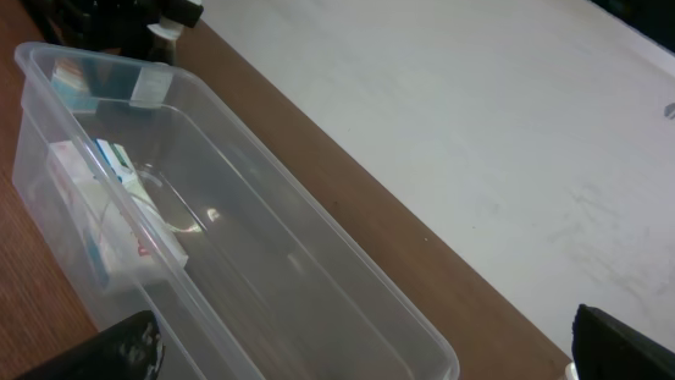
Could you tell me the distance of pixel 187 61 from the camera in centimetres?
63.2

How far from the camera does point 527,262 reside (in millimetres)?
585

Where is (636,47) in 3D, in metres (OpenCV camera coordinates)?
(0.383, -0.183, 0.486)

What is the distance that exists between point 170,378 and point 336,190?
38.0cm

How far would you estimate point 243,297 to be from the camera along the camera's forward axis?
0.32 metres

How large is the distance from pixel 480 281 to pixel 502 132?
0.752 ft

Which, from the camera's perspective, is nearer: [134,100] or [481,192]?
[134,100]

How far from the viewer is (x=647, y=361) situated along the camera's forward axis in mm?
67

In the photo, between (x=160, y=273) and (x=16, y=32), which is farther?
(x=16, y=32)

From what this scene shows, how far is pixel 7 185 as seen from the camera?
0.29 metres

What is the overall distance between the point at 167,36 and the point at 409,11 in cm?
38.0

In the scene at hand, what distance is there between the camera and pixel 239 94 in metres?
0.65

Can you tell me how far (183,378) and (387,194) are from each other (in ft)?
1.61

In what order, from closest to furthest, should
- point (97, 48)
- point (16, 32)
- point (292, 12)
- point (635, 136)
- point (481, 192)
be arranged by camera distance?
1. point (97, 48)
2. point (16, 32)
3. point (635, 136)
4. point (481, 192)
5. point (292, 12)

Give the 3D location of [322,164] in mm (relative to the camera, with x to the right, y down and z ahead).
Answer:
(-22, -40, 615)

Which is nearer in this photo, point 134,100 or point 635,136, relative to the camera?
point 134,100

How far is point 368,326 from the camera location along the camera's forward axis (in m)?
0.28

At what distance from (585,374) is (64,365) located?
0.10m

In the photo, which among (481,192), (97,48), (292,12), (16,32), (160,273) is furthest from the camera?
(292,12)

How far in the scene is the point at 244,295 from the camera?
1.054 ft

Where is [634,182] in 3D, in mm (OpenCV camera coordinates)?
(395, -10, 507)

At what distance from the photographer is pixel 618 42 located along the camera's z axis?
19.46 inches

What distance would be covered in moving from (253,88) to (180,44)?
13.6 cm
